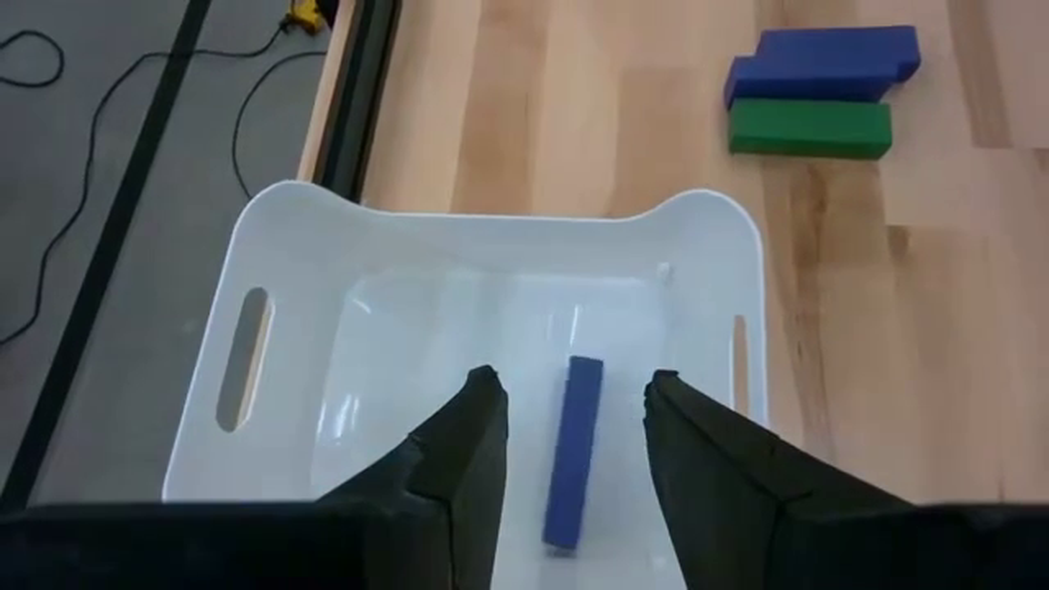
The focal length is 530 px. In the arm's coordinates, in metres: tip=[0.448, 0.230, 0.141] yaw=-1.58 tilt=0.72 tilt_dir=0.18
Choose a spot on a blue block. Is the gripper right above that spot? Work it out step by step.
Blue block: pixel (566, 499)
Where the gripper would land: (602, 449)
Error right in the picture ≈ -0.015 m
Error up in the picture ≈ -0.021 m
Picture right, in the arm's axes = (cos(yaw), sin(yaw)) = (cos(-1.58), sin(-1.58)) = (-0.009, -1.000)
Picture up, in the arm's axes = (-sin(yaw), cos(yaw)) = (1.000, -0.009)
Move = error right × picture right + error up × picture up = -0.015 × (-0.009, -1.000) + (-0.021) × (1.000, -0.009) = (-0.021, 0.015) m
Goal = tip + move = (0.448, 0.230) + (-0.021, 0.015) = (0.427, 0.245) m
Length of the move = √((-0.021)² + 0.015²) = 0.026 m
Lined up (within 0.02 m)? 0.026 ≥ 0.02, so no
